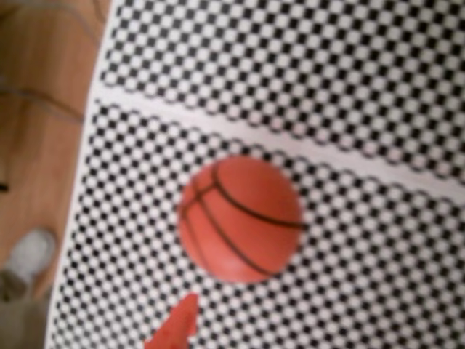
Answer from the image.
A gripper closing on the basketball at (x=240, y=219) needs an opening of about 5.5 cm.
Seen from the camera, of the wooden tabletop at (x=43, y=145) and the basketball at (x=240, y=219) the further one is the wooden tabletop.
